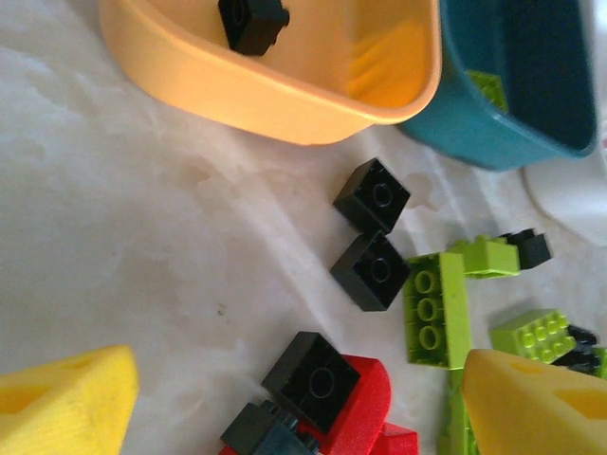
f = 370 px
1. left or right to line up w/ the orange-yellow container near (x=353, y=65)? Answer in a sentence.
To line up with the orange-yellow container near (x=353, y=65), the gripper must shift right.
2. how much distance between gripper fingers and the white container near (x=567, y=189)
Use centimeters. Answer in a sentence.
The white container near (x=567, y=189) lies roughly 30 centimeters from the fingertips.
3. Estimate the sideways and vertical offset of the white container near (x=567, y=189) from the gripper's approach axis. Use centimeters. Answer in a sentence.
The in-plane displacement from the gripper axis to the white container near (x=567, y=189) amounts to 21 centimeters right and 3 centimeters down.
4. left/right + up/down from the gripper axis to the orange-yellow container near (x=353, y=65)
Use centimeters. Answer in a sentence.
Aligning the claw with the orange-yellow container near (x=353, y=65) in the gripper's own frame takes 3 centimeters right and 6 centimeters up.
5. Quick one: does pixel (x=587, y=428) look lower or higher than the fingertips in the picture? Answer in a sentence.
In the picture, pixel (x=587, y=428) appears lower than the fingertips.
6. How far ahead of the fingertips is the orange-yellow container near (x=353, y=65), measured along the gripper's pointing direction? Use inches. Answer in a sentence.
Depth-wise, along the approach, the orange-yellow container near (x=353, y=65) lies in front of the fingers by 8 inches.
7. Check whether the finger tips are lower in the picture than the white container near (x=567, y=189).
Yes.
